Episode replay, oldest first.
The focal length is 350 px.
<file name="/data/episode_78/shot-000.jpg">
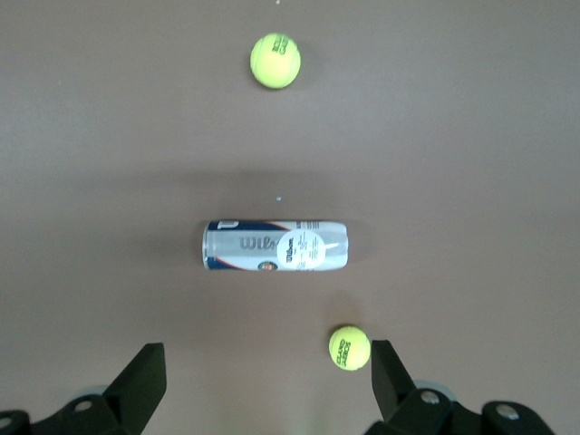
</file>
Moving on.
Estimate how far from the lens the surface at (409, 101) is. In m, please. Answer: 0.527
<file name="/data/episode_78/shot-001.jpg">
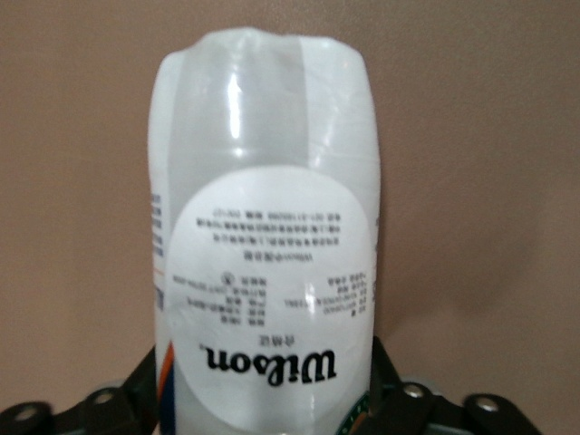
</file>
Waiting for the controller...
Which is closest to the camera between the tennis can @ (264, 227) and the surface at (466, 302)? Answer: tennis can @ (264, 227)
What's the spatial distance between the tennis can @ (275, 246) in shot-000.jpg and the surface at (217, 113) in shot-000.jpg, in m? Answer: 0.217
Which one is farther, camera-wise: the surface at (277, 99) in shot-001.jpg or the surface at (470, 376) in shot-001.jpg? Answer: surface at (470, 376) in shot-001.jpg
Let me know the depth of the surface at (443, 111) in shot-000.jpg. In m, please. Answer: 0.531
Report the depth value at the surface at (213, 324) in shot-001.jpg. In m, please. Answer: 0.096
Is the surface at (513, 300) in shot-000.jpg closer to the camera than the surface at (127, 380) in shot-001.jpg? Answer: No
